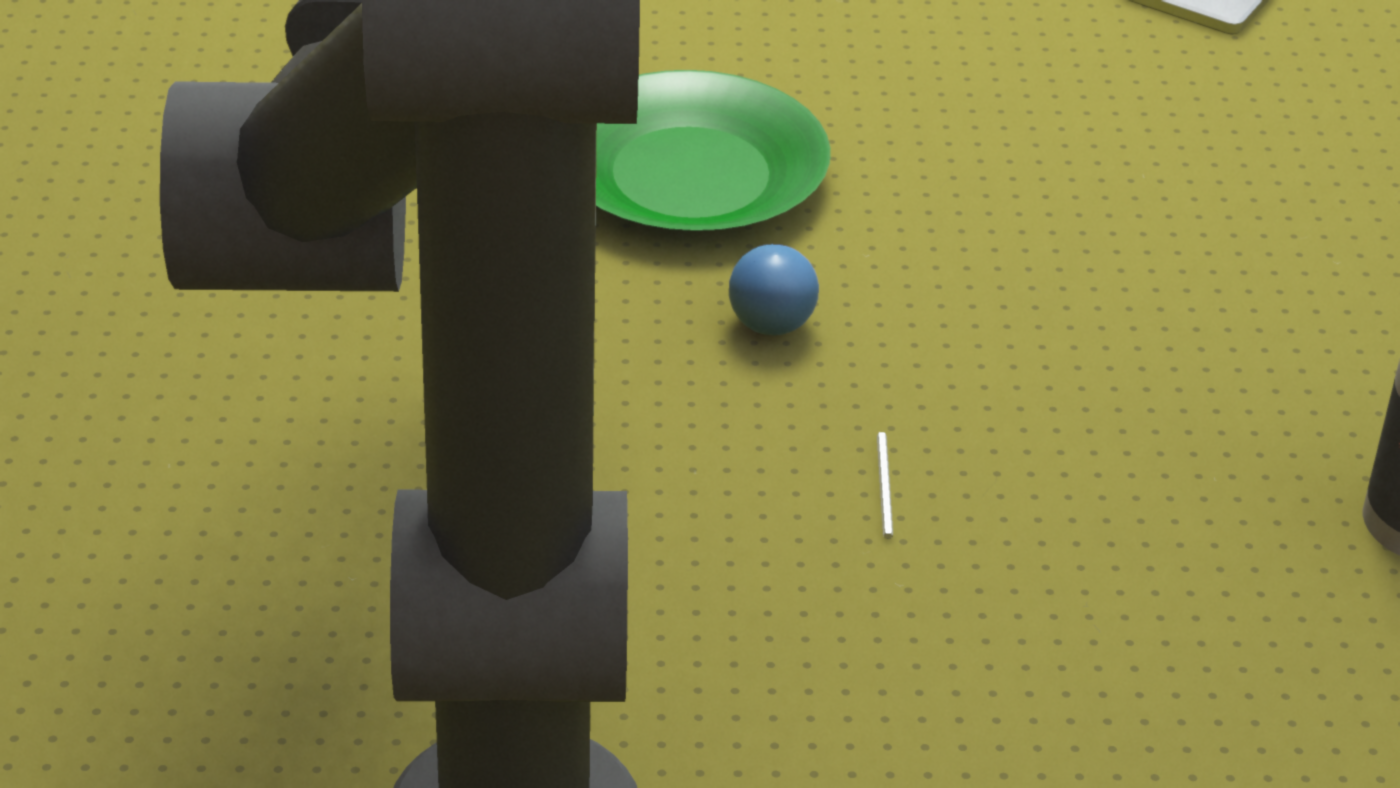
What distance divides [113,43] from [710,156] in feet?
1.339

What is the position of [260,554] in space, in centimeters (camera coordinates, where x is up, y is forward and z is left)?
(-8.4, 148.8, 23.1)

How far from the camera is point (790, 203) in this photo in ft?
5.599

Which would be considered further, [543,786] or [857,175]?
[857,175]

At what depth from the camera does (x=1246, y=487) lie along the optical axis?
155.4cm

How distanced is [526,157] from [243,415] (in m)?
0.562

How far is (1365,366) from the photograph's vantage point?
1.639 metres

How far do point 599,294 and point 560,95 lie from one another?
0.640m

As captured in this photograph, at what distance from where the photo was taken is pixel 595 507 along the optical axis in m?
1.202

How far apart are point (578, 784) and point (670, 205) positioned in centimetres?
54.3

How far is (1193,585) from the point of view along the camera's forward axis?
4.898ft

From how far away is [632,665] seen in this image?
1434mm

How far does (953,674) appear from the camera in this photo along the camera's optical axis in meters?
1.437

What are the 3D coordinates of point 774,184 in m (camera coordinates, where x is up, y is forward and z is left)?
(0.129, 1.747, -0.046)

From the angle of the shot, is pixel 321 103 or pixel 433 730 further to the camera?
pixel 433 730

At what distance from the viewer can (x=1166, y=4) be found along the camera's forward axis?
1920 mm
